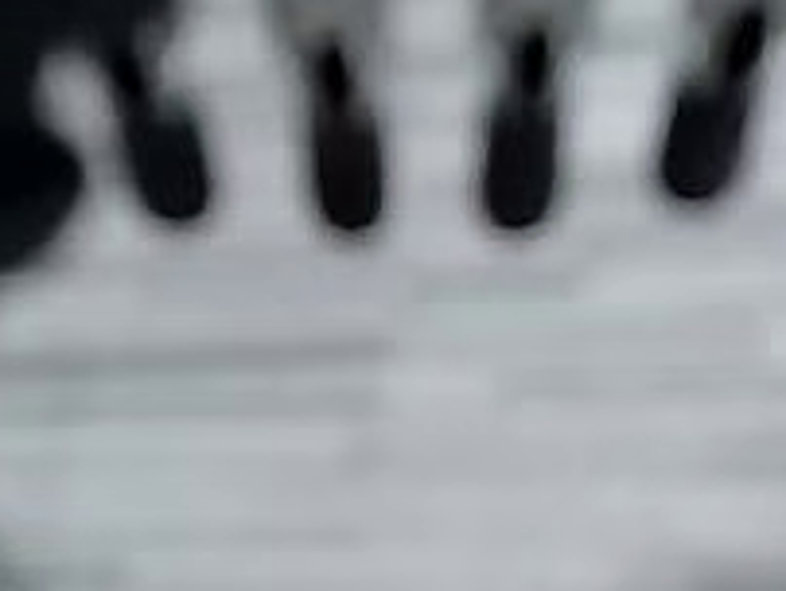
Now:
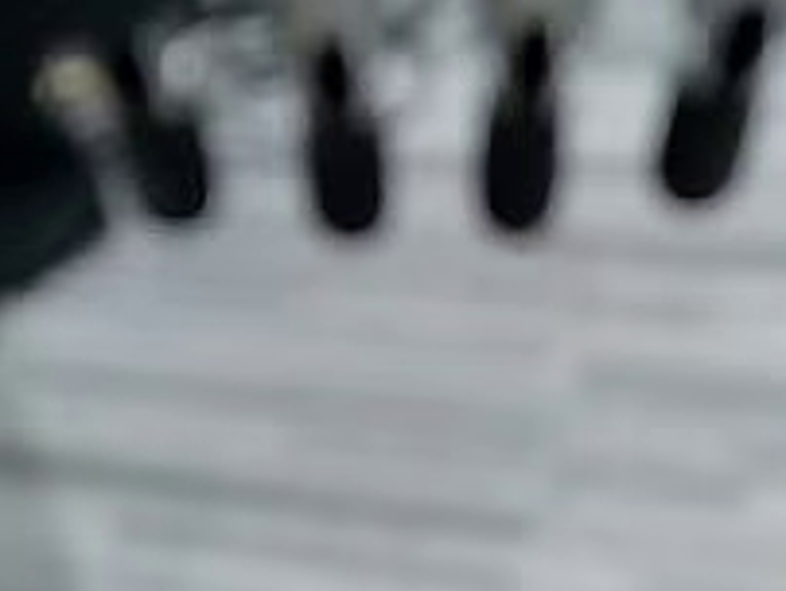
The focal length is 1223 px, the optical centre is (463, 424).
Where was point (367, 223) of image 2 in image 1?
on the gripper
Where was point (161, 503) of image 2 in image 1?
[38, 388]
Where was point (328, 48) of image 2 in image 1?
on the gripper
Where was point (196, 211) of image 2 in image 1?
on the gripper
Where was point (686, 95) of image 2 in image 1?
on the gripper
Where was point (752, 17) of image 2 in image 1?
on the gripper
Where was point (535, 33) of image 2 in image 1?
on the gripper
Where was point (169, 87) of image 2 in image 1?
on the gripper
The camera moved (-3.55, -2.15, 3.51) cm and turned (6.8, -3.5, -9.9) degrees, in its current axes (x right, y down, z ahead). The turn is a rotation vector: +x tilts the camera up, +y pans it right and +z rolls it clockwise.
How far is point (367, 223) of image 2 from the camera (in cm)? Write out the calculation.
Same point in image 1: it moves with the camera, so can't triangulate
Estimated depth ≈ 18.0 cm
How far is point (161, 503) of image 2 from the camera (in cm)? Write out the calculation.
Same point in image 1: (38, 388)
Lens distortion: small
Without the rotation = (38, 388) rotated by (-6.8, 3.5, 9.9) degrees = (120, 467)
Parallax in x = 120 − 161 = -41 px
Pixels from centre = 120 − 463 = -343 px
Depth = (focal length × move right − pixels from centre × move ahead) ÷ parallax = (1223 × (-3.55) − (-343) × 3.51) ÷ (-41) = (-4341.65 − (-1203.93)) ÷ (-41) = -3137.72 ÷ (-41) = 76.5 cm
